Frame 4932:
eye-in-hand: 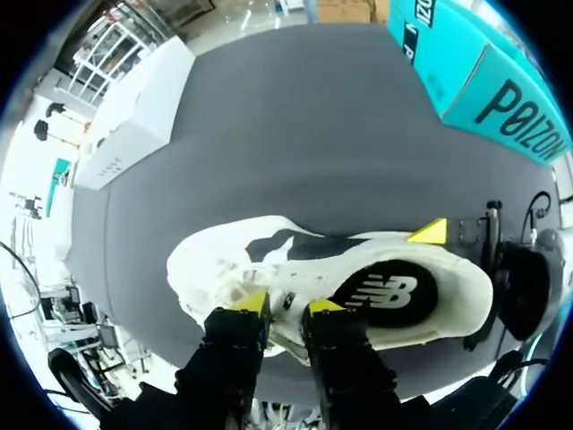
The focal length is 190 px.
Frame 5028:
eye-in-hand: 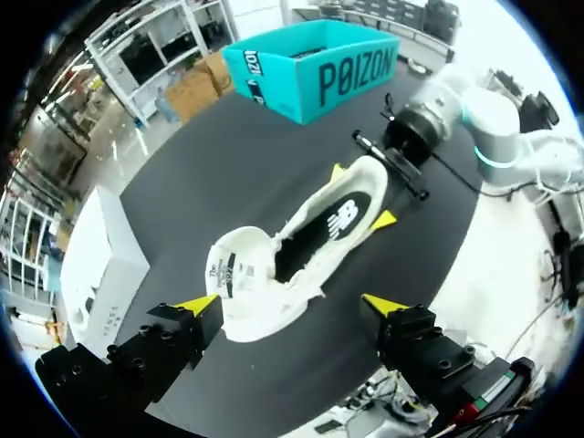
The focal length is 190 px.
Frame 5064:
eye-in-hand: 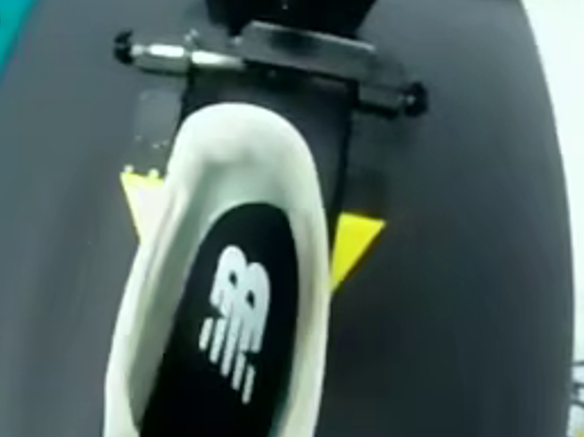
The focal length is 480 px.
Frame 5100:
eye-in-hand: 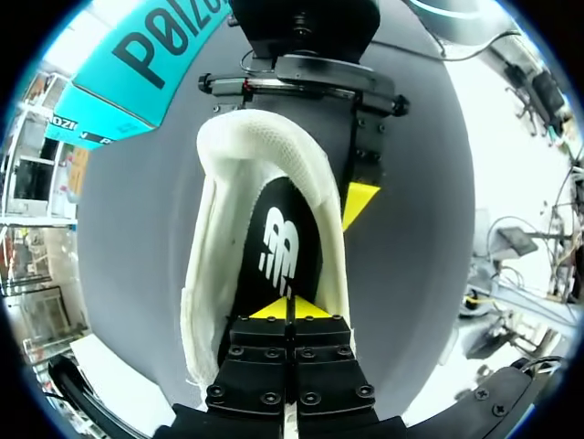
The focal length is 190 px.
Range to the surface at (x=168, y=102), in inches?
7.2

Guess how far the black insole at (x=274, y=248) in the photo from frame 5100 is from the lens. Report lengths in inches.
5.0

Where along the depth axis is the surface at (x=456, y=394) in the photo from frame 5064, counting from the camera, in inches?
9.1

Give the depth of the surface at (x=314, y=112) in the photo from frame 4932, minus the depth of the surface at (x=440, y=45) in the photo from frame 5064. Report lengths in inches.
-4.0

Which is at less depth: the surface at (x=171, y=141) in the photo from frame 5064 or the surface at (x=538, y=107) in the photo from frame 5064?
surface at (x=171, y=141) in the photo from frame 5064

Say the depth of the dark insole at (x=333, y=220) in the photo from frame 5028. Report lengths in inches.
10.3

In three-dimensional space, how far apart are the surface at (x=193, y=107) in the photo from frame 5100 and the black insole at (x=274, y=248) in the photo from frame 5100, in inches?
8.0

